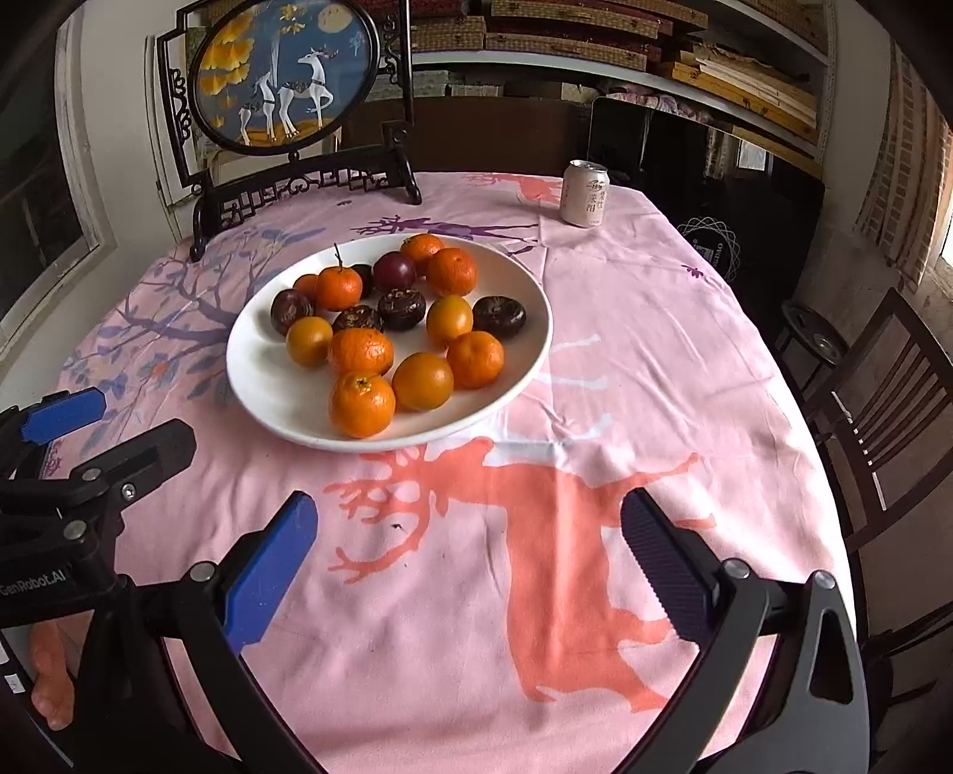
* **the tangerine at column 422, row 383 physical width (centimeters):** 3.7
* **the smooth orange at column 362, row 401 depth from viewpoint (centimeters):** 20.1
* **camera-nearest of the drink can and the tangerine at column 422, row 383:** tangerine
